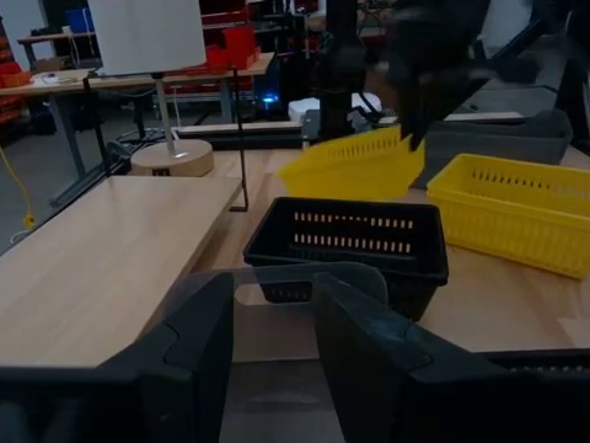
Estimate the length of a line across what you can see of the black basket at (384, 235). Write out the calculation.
True span ≈ 17.0 cm
Opposite edges: (268, 210), (447, 271)
Span in pixels = √((447 − 268)² + (271 − 210)²) = 189 px
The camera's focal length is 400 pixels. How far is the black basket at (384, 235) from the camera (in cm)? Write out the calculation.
Distance from the camera = focal length × true span / span in pixels = 400 × 17.0 / 189 = 36.0 cm
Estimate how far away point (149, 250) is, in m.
0.38
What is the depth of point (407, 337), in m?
0.07
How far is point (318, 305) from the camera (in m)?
0.10
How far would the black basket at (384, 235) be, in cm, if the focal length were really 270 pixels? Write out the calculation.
Distance from the camera = focal length × true span / span in pixels = 270 × 17.0 / 189 = 24.3 cm
